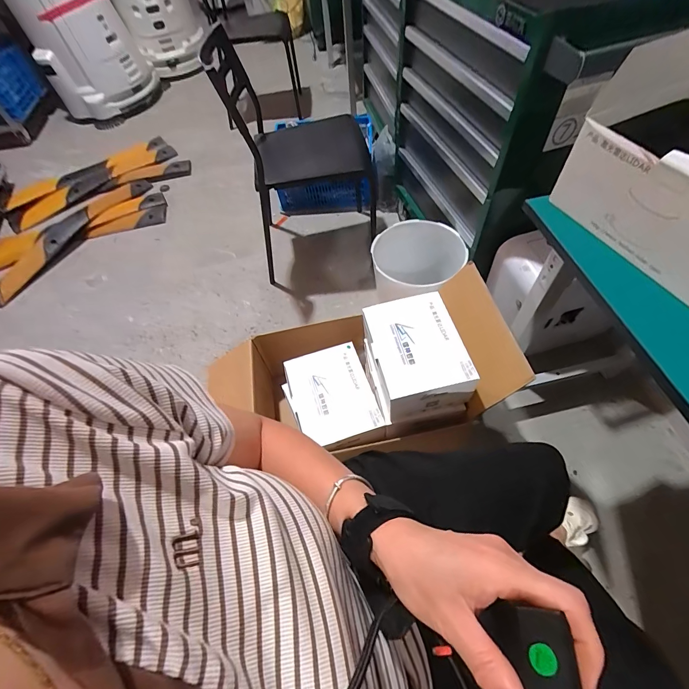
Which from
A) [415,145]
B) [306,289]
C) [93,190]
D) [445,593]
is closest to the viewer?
[445,593]

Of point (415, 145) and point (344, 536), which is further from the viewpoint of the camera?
point (415, 145)

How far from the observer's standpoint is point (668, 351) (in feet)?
1.528

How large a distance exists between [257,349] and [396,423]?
500 millimetres

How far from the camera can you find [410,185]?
1.417m

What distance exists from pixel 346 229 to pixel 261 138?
0.533 meters

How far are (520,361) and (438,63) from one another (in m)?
0.913

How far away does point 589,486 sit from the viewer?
3.296 ft

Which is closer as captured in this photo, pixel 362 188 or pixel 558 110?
pixel 558 110

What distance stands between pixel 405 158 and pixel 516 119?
2.088 ft

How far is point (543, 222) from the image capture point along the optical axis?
1.863 feet

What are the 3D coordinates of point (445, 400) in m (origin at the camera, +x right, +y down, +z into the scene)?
(0.236, 0.130, 0.824)

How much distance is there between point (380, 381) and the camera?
36.71 inches

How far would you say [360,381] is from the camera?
37.54 inches

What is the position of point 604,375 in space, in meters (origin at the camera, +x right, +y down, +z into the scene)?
(0.835, 0.099, 1.130)

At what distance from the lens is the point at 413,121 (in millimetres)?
1193

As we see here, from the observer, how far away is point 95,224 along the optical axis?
1.841 meters

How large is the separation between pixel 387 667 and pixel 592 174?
598mm

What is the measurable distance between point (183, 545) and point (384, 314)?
0.731 meters

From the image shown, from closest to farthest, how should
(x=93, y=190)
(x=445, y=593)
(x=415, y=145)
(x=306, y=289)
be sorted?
1. (x=445, y=593)
2. (x=415, y=145)
3. (x=306, y=289)
4. (x=93, y=190)

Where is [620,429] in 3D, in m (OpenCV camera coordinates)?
(0.837, 0.257, 1.068)

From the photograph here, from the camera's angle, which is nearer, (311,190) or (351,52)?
(311,190)

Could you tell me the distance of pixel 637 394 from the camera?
3.614 ft
